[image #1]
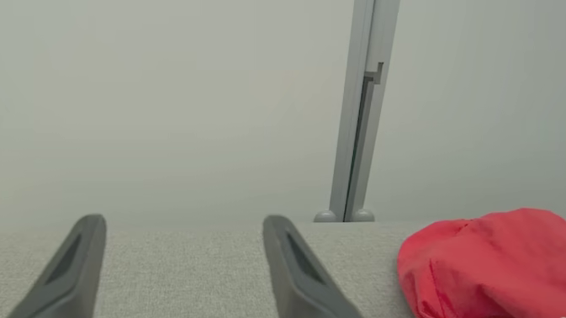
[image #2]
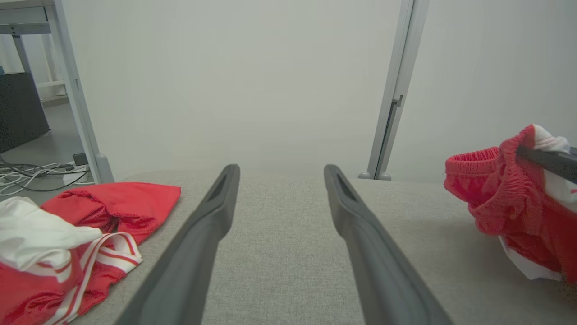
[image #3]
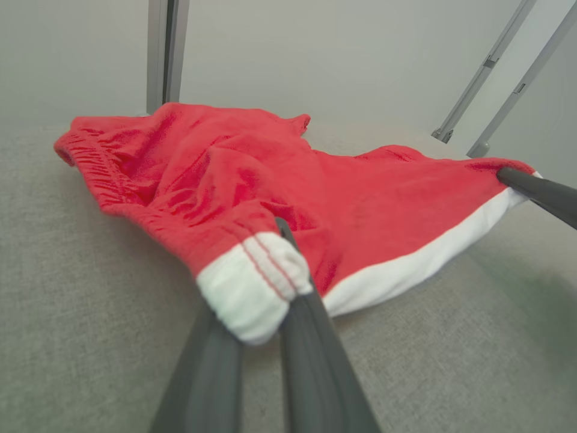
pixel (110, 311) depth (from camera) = 13.3 cm.
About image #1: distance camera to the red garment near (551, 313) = 24.3 cm.
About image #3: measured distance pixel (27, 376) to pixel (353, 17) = 77.5 cm.
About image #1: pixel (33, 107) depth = 63.5 cm.
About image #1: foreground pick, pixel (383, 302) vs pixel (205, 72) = Pixel (383, 302).
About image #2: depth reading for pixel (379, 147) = 73.2 cm.
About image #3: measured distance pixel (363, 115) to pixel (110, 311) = 87.4 cm.
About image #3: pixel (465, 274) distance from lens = 24.9 cm.
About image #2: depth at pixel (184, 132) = 75.0 cm.
